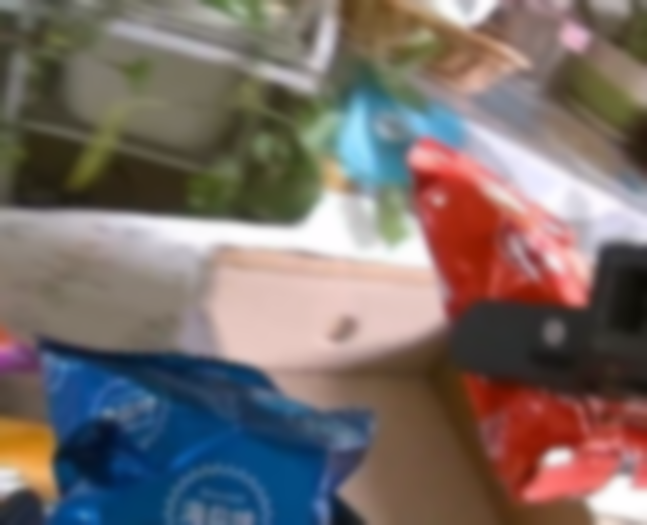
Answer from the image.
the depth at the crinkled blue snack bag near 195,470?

11.0 cm

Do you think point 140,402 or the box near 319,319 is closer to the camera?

point 140,402

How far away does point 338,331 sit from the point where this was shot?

38.2 cm

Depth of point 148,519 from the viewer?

10.4 cm

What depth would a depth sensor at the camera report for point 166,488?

10.7 cm

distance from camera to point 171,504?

10.6 cm

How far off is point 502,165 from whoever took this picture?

54.7 cm

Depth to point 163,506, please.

10.5 cm

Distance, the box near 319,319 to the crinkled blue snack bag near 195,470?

26.1 cm

